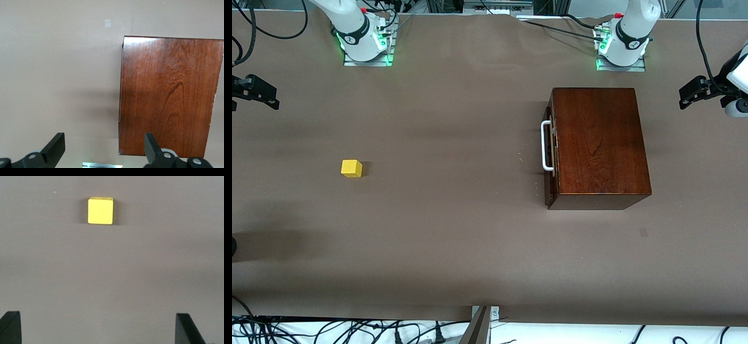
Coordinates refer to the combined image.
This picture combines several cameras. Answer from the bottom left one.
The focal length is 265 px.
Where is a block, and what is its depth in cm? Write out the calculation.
Position in the image: (99, 210)
Endpoints: (87, 210), (114, 210)
Span in the image = 114 - 87 = 27 px
Actual span ≈ 5.3 cm
Depth = focal length * actual span / span in the image = 265 * 5.3 / 27 = 52.0 cm
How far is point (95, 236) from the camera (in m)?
0.593
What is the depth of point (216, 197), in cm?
57.3
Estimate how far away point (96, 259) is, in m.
0.603
